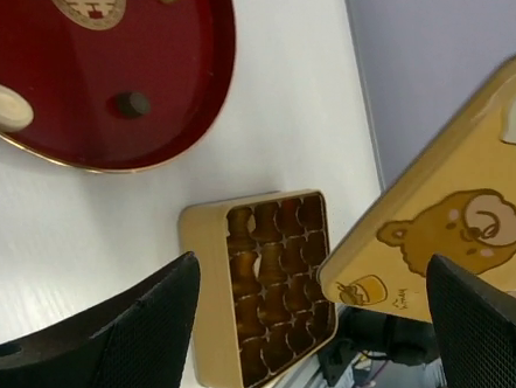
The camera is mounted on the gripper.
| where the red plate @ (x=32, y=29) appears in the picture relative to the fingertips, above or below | Above |
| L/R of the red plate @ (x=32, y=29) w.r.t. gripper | Left |
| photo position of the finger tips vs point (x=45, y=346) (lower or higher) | Higher |
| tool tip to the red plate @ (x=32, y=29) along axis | 21.9 cm |
